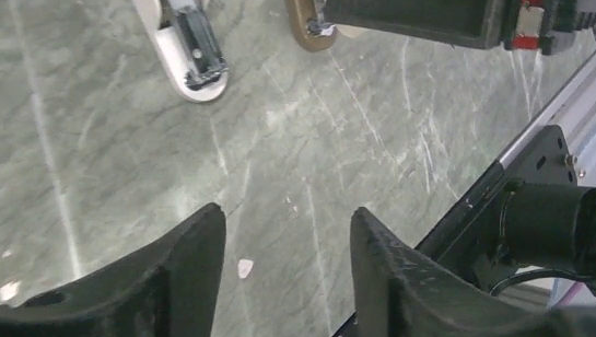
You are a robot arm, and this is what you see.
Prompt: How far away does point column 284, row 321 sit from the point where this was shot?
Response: about 26.5 cm

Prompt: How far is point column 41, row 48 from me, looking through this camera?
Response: about 19.7 cm

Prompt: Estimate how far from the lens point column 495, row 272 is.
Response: about 35.2 cm

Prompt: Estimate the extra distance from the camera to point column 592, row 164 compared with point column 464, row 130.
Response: about 10.5 cm

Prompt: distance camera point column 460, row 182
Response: about 34.9 cm

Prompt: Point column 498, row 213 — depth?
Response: about 35.2 cm

